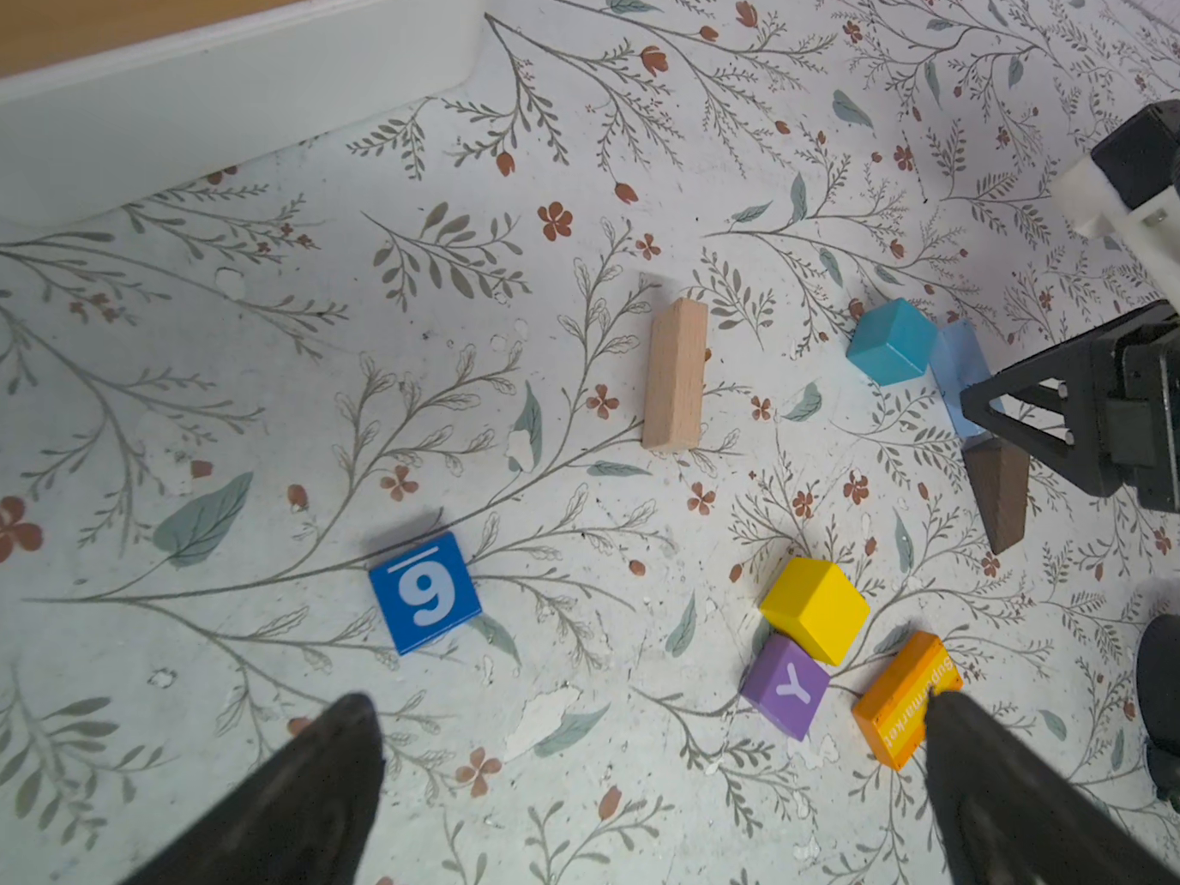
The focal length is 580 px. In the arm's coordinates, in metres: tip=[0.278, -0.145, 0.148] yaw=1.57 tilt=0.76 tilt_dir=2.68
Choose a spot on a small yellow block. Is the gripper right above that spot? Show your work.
Small yellow block: at (813, 607)
Spot straight below the gripper: (506, 610)
Gap right in the image ≈ 0.125 m
Gap up in the image ≈ -0.004 m
Image right, in the arm's axes = (cos(yaw), sin(yaw)) = (cos(1.57), sin(1.57)) = (0.001, 1.000)
Image up, in the arm's axes = (-sin(yaw), cos(yaw)) = (-1.000, 0.001)
Move = gap right × image right + gap up × image up = 0.125 × (0.001, 1.000) + (-0.004) × (-1.000, 0.001) = (0.004, 0.125) m
New position = tip + move = (0.278, -0.145) + (0.004, 0.125) = (0.282, -0.020) m
Distance to move = √(0.004² + 0.125²) = 0.125 m
Lined up (within 0.02 m)? 0.125 ≥ 0.02, so no
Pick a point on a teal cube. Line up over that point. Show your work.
Teal cube: at (893, 343)
Spot straight below the gripper: (506, 610)
Gap right in the image ≈ 0.184 m
Gap up in the image ≈ 0.114 m
Image right, in the arm's axes = (cos(yaw), sin(yaw)) = (cos(1.57), sin(1.57)) = (0.001, 1.000)
Image up, in the arm's axes = (-sin(yaw), cos(yaw)) = (-1.000, 0.001)
Move = gap right × image right + gap up × image up = 0.184 × (0.001, 1.000) + 0.114 × (-1.000, 0.001) = (-0.114, 0.184) m
New position = tip + move = (0.278, -0.145) + (-0.114, 0.184) = (0.164, 0.039) m
Distance to move = √((-0.114)² + 0.184²) = 0.216 m
Lined up to begin with (within 0.02 m)? 0.216 ≥ 0.02, so no
